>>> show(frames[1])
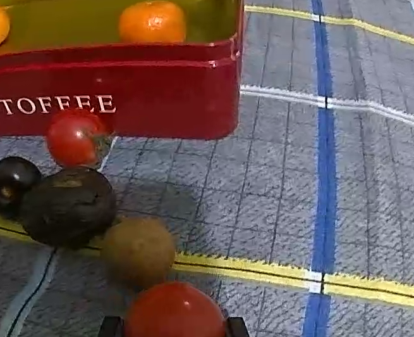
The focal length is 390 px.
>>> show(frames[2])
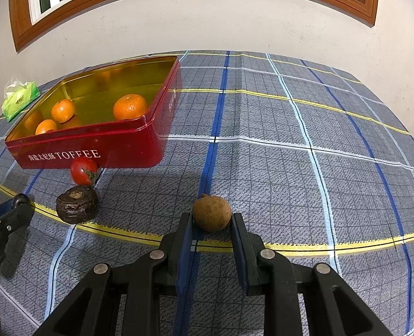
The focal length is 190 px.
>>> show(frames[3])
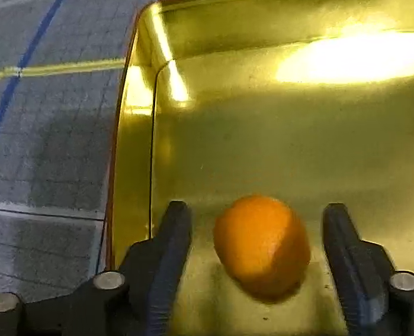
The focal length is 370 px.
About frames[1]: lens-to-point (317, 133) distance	19.2 cm
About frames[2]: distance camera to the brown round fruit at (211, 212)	11.1 cm
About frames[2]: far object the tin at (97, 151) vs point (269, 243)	The tin at (97, 151)
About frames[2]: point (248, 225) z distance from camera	12.8 cm
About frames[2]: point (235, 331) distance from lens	8.0 cm
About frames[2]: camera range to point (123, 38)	49.2 cm
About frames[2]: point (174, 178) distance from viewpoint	15.8 cm
